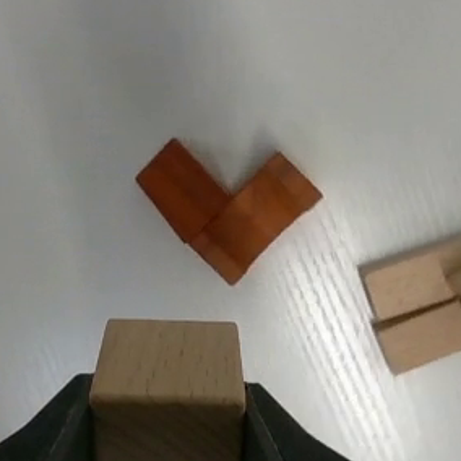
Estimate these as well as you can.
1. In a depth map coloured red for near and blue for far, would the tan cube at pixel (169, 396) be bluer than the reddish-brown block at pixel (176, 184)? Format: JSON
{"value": "no"}
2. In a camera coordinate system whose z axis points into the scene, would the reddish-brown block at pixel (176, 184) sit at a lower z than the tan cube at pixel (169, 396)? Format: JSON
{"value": "no"}
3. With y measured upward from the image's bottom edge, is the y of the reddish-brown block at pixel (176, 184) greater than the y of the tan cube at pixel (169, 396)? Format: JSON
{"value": "yes"}
